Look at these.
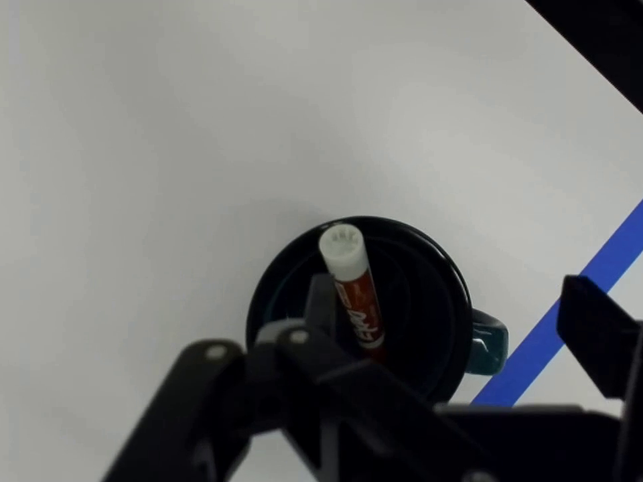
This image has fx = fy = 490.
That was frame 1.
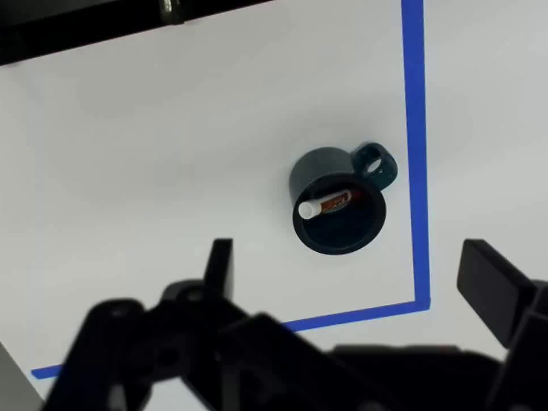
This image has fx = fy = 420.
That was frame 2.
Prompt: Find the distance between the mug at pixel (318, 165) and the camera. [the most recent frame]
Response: Around 468 mm

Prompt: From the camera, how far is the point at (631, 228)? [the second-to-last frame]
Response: Around 321 mm

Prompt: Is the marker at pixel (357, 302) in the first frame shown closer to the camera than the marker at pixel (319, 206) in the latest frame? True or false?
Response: True

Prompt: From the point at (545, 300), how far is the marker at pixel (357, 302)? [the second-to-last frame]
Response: Around 174 mm

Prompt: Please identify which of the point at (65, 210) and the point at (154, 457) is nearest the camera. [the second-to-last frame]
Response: The point at (154, 457)

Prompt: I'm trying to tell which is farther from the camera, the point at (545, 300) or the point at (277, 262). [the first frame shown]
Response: The point at (545, 300)

